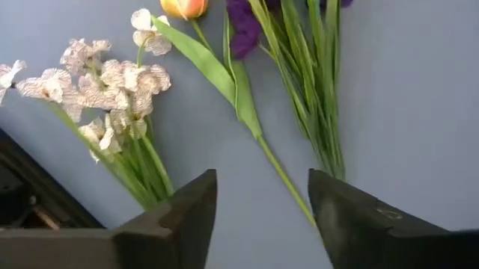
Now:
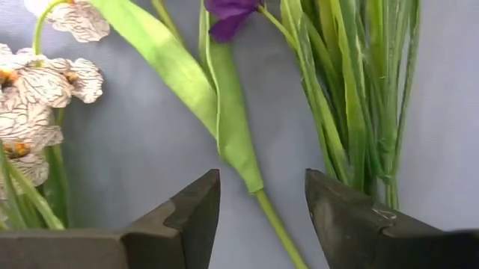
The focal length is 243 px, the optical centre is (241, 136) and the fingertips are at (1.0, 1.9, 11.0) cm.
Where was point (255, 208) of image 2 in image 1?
[257, 145]
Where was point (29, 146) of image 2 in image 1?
[141, 114]
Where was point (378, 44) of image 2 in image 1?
[319, 57]
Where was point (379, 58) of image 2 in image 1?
[320, 64]
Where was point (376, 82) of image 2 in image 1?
[320, 76]
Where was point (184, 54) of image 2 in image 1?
[217, 63]
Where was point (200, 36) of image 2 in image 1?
[224, 51]
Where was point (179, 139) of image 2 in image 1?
[214, 109]
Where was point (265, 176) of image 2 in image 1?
[263, 127]
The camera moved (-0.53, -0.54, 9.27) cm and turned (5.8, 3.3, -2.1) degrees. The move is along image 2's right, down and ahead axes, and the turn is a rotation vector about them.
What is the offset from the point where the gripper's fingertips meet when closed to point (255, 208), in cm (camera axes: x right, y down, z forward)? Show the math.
In image 1: (257, 145)
Lens distortion: small
Without the rotation = (257, 145) rotated by (-5.8, -3.3, 2.1) degrees = (242, 170)
Disparity in y = 170 - 208 = -38 px
Pixels from centre = 170 - 136 = 34 px
Depth = (focal length · move down - pixels from centre · move ahead) / disparity = (243 · (-0.54) - 34 · 9.27) / (-38) = (-131.22 - 315.18) / (-38) = -446.4 / (-38) = 11.7 cm
Right of the camera = (x - centre x) · depth / focal length = (255 - 241) · 11.7 / 243 = 0.7 cm
Down from the camera = (y - centre y) · depth / focal length = (208 - 136) · 11.7 / 243 = 3.5 cm
Offset = (right, down, depth) - fingertips = (0.7, 3.5, 11.7) - (1.0, 1.9, 11.0) = (-0.3, 1.6, 0.7) cm
If I closed now, would that point be between the fingertips? maybe
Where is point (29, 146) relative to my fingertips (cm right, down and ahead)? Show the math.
In image 1: (141, 114)
Lens distortion: small
Without the rotation = (141, 114) rotated by (-5.8, -3.3, 2.1) degrees = (125, 134)
Disparity in x = 125 - 29 = 96 px
Pixels from centre = 125 - 241 = -116 px
Depth = (focal length · move right - pixels from centre · move ahead) / disparity = (243 · (-0.53) - (-116) · 9.27) / 96 = (-128.79 - (-1075.32)) / 96 = 946.53 / 96 = 9.9 cm
Right of the camera ≈ -8.8 cm
Down from the camera ≈ 0.4 cm
Offset = (right, down, depth) - fingertips = (-8.8, 0.4, 9.9) - (1.0, 1.9, 11.0) = (-9.8, -1.5, -1.1) cm
If I closed now, would that point be between the fingertips? no
